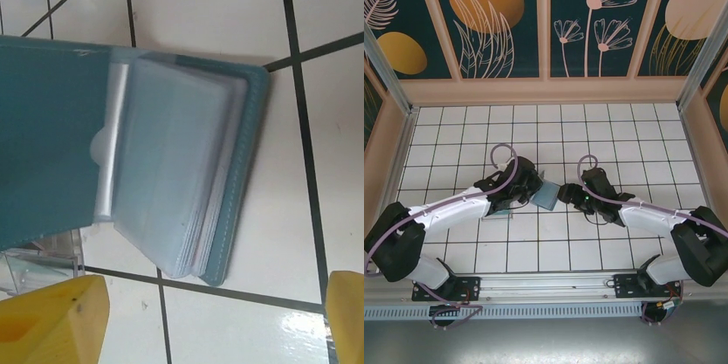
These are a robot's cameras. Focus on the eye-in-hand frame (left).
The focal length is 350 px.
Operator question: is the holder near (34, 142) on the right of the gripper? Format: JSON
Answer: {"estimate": false}
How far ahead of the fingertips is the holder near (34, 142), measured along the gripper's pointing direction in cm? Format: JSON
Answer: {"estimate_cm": 7.8}
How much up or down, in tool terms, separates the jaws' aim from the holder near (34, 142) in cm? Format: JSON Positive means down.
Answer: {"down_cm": -1.0}
